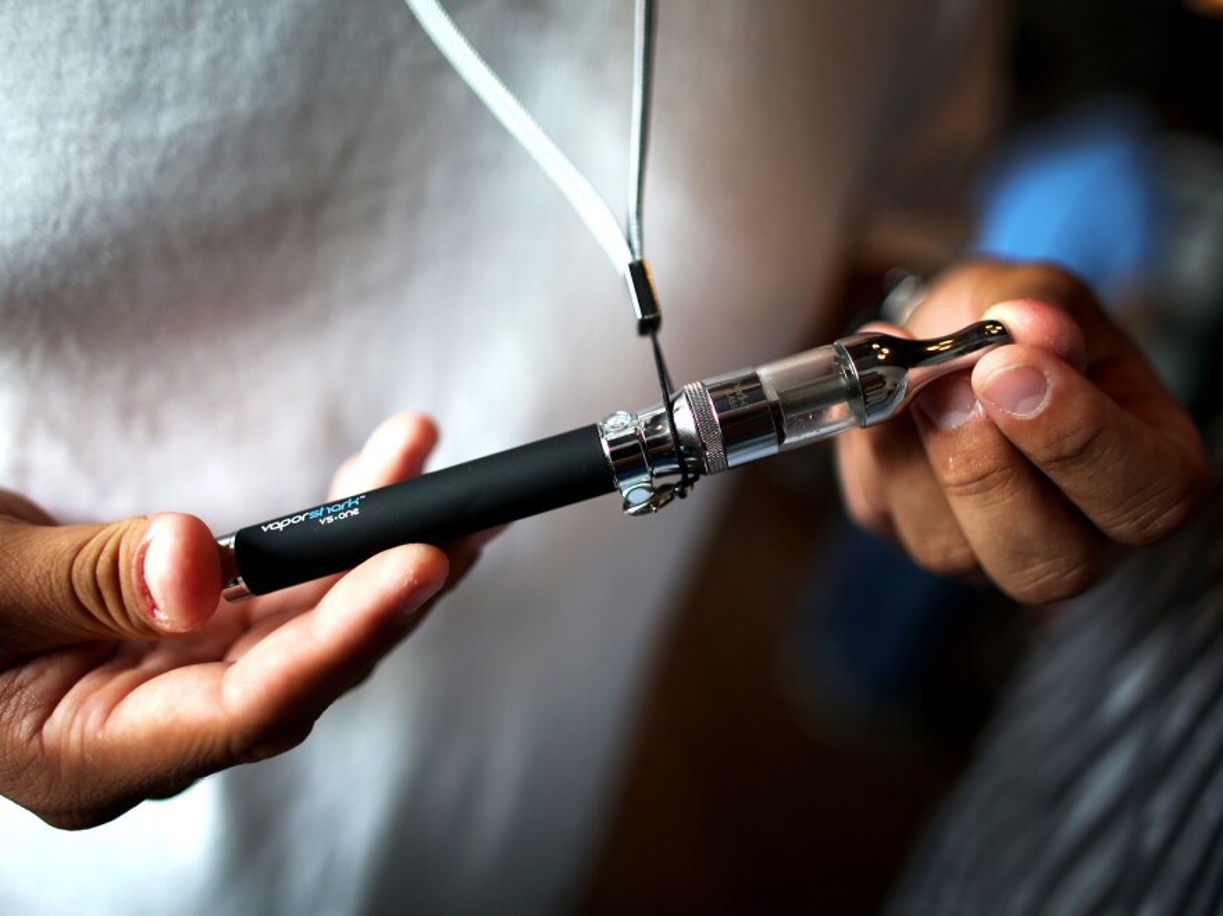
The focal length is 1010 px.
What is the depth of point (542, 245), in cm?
23.2
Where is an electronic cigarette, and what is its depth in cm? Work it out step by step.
Position in the image: (612, 455)
Edge pixels: (228, 571), (1006, 338)
Apparent size = sqrt((1006 - 228)**2 + (571 - 338)**2) = 812 px
Physical size ~ 13.9 cm
Distance from the camera = focal length * physical size / apparent size = 1010 * 13.9 / 812 = 17.3 cm
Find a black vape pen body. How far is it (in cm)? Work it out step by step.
Position in the image: (421, 512)
Edge pixels: (232, 570), (605, 456)
Apparent size = sqrt((605 - 232)**2 + (570 - 456)**2) = 390 px
Physical size ~ 6.6 cm
Distance from the camera = focal length * physical size / apparent size = 1010 * 6.6 / 390 = 17.1 cm
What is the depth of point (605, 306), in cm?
24.7
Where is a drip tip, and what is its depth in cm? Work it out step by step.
Position in the image: (909, 364)
Edge pixels: (856, 382), (1006, 331)
Apparent size = sqrt((1006 - 856)**2 + (382 - 331)**2) = 158 px
Physical size ~ 2.8 cm
Distance from the camera = focal length * physical size / apparent size = 1010 * 2.8 / 158 = 17.9 cm
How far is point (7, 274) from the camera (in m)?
0.168
